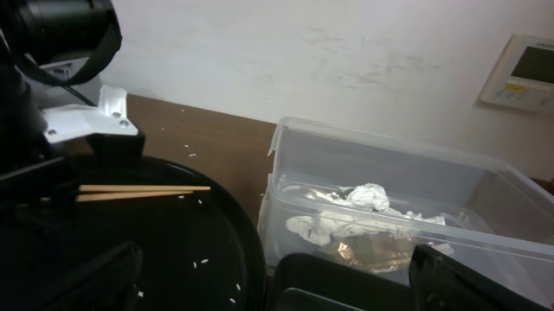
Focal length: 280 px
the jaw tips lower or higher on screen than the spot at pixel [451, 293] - higher
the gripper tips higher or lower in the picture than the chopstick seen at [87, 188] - lower
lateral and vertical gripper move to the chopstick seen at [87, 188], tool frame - left: 23.1 cm and down: 10.9 cm
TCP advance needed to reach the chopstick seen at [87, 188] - 22.0 cm
